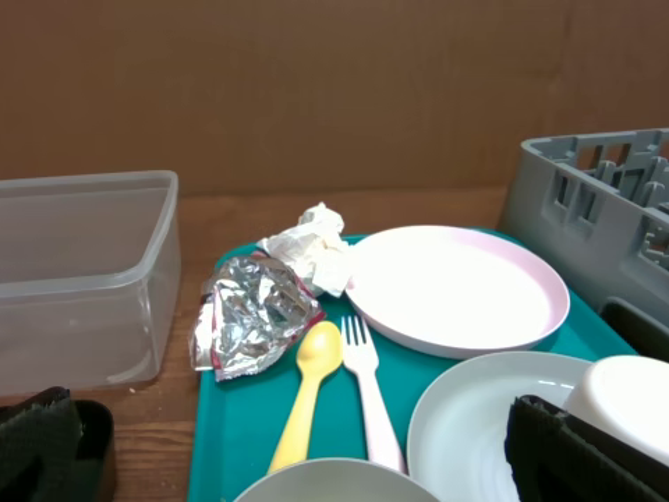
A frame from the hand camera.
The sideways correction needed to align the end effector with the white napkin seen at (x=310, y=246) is 1.3 centimetres to the right.
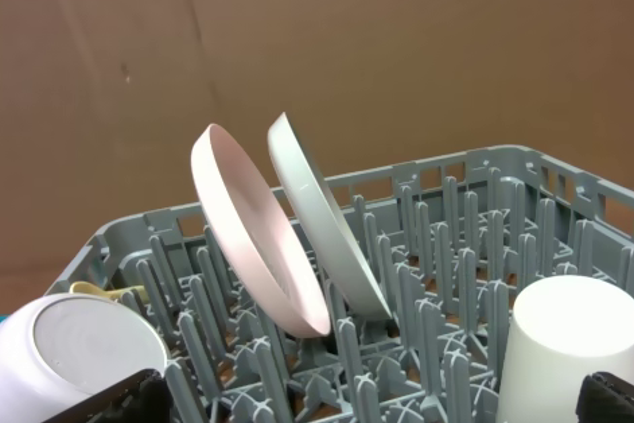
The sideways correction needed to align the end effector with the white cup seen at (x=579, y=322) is 9.3 centimetres to the right.
